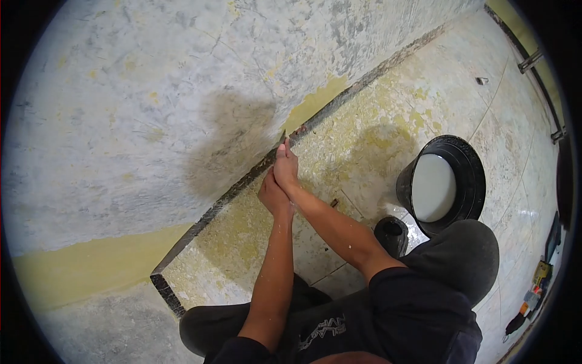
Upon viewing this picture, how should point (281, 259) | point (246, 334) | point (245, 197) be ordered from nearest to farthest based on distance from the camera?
point (246, 334), point (281, 259), point (245, 197)

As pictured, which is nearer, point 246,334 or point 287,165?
point 246,334

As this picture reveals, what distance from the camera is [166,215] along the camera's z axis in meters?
0.41

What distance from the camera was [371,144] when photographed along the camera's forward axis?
1.801 feet

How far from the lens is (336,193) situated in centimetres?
57.9

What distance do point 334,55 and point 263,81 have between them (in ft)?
0.54

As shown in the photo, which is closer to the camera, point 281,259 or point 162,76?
point 162,76

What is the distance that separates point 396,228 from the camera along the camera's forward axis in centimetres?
49.1

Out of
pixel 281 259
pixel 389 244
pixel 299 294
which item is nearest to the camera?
pixel 281 259

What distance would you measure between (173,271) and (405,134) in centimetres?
124.3

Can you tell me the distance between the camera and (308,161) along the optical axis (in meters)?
0.60

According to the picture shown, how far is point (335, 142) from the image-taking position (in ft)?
1.91

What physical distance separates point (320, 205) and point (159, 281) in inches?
40.90

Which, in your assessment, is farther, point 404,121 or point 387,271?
point 404,121

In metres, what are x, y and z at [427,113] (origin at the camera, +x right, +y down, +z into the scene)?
(0.495, -0.246, 0.484)

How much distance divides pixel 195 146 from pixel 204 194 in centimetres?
22.9

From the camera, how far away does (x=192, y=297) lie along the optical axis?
76.0 centimetres

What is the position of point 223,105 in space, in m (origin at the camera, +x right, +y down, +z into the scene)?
(-0.098, -0.118, 0.257)

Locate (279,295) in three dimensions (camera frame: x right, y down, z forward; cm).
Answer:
(-1.6, 23.3, 33.6)

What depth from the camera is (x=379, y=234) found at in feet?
1.66

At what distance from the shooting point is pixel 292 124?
474 mm

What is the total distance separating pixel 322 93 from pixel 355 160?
24.8cm

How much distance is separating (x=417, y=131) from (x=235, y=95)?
0.58m
